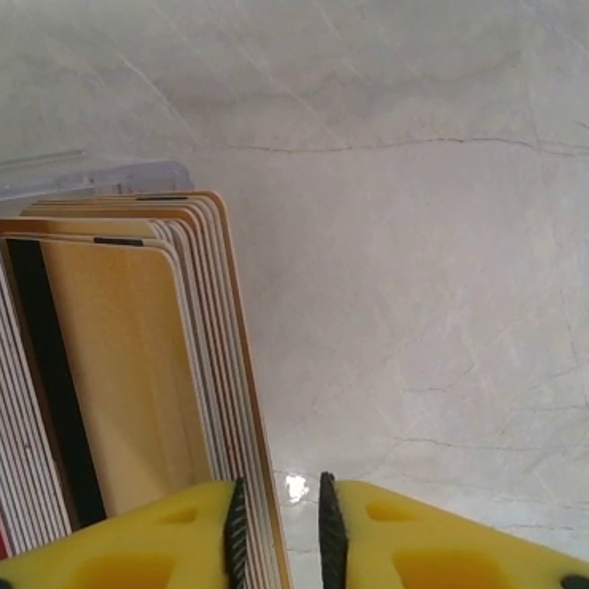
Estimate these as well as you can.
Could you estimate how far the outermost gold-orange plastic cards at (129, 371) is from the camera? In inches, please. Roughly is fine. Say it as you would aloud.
Four inches.
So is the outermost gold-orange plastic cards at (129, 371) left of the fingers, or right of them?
Left.
